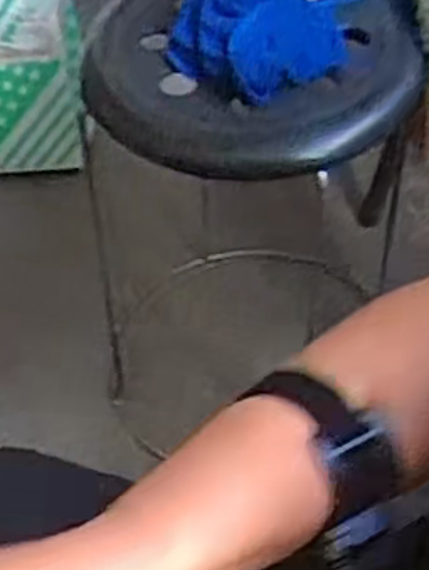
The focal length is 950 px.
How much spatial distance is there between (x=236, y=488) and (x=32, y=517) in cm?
26.0

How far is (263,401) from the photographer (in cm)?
36.6

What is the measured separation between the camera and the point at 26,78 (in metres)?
1.247

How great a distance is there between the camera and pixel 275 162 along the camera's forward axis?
742 millimetres

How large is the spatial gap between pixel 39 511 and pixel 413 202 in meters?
0.801

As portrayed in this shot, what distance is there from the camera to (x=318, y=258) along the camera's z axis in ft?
4.089

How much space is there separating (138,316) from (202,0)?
451mm

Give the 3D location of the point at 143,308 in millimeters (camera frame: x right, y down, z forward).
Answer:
(-85, 30, 1152)

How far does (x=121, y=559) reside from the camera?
0.309 meters

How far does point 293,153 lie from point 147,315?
17.67 inches

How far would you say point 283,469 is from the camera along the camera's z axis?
34.9cm

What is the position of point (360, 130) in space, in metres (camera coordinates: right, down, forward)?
(0.110, -0.114, 0.749)

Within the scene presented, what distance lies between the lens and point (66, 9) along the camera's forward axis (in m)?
1.254

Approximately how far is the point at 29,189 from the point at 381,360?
1028 millimetres

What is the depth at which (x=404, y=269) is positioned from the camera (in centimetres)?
126.8

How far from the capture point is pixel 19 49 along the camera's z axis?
1.232 m

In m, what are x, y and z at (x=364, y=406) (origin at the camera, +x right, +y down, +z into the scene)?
(0.059, 0.048, 0.372)
